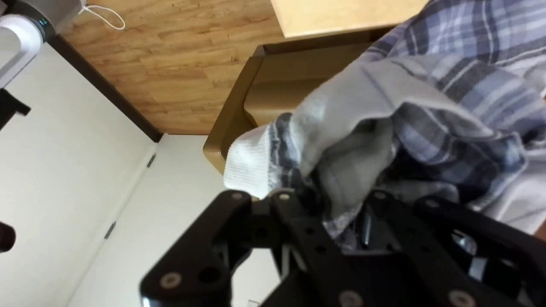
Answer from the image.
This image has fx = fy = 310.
Q1. I wonder if the surface at (133, 134) is further away from the camera than the surface at (152, 230). Reply YES or NO.
A1. YES.

Q2. Say whether the surface at (200, 259) is located less than 0.05 m from the camera that shot this. Reply YES or NO.
A2. NO.

Q3. When you look at this photo, can you tell me which of the two, the surface at (124, 253) or the surface at (323, 41), is positioned farther away from the camera that took it?
A3. The surface at (124, 253).

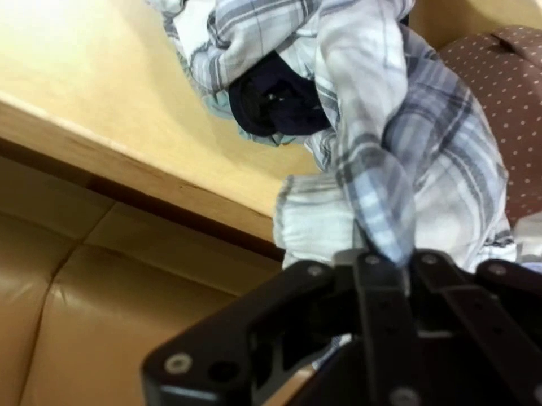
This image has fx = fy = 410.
Q4. I wonder if the surface at (237, 142) is further away from the camera than the surface at (461, 310). Reply YES or NO.
A4. YES.

Q5. Say whether the surface at (188, 335) is located less than 0.16 m from the camera that shot this. Reply YES or NO.
A5. YES.

Q6. When you look at this photo, can you tell me which of the two, the surface at (315, 373) or the surface at (71, 193), is positioned farther away from the camera that took it?
A6. The surface at (71, 193).

